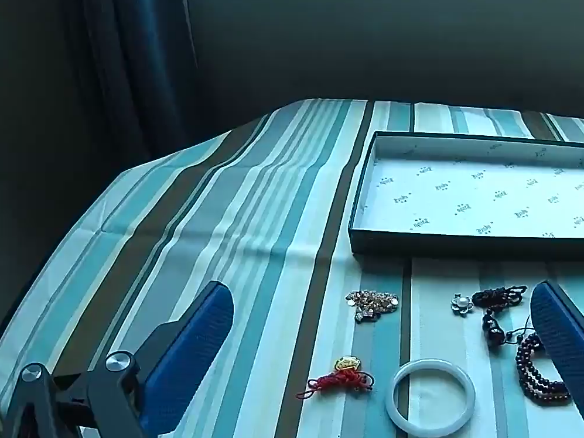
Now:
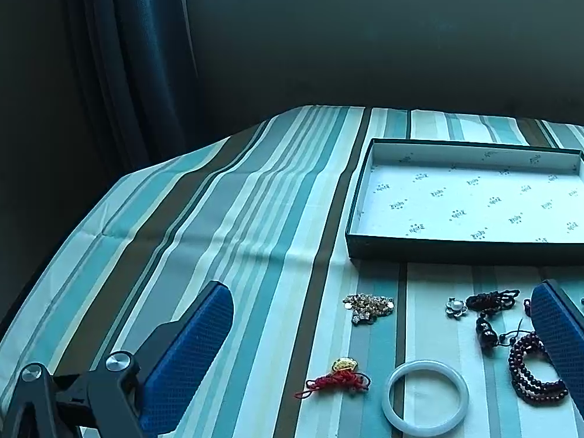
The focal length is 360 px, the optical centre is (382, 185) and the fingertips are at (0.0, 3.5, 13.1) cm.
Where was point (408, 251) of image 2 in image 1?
[412, 246]
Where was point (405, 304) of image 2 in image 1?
[409, 301]
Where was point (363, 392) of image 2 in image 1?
[367, 391]
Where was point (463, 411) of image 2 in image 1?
[469, 411]
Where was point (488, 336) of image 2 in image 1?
[495, 334]
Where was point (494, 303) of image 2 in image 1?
[500, 300]
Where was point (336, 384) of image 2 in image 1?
[338, 383]
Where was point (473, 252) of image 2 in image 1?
[479, 247]
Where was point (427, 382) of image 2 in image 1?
[433, 382]
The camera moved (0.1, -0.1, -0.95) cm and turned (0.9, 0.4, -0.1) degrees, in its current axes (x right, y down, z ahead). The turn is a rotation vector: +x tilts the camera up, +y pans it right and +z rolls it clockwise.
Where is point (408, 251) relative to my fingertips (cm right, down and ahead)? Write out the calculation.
Same point in image 1: (412, 246)
Lens distortion: small
Corrected for the turn = (412, 246) rotated by (-0.9, -0.4, 0.1) degrees = (409, 252)
Parallax in x = 409 - 408 = 1 px, too small to triangulate
Depth ~ 36.5 cm
Right of the camera = (x - centre x) * depth / focal length = (408 - 382) * 36.5 / 360 = 2.6 cm
Down from the camera = (y - centre y) * depth / focal length = (251 - 185) * 36.5 / 360 = 6.7 cm
Offset = (right, down, depth) - fingertips = (2.6, 6.7, 36.5) - (0.0, 3.5, 13.1) = (2.6, 3.2, 23.4) cm
Between the fingers? no
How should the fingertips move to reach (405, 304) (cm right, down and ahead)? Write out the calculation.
Same point in image 1: (409, 301)
Lens distortion: small
Corrected for the turn = (409, 301) rotated by (-0.9, -0.4, 0.1) degrees = (406, 307)
Parallax in y = 307 - 304 = 3 px, too small to triangulate
Depth ~ 33.2 cm
Right of the camera ~ 2.1 cm
Down from the camera ~ 11.5 cm
Offset = (right, down, depth) - fingertips = (2.1, 11.5, 33.2) - (0.0, 3.5, 13.1) = (2.1, 8.0, 20.1) cm
Between the fingers? no
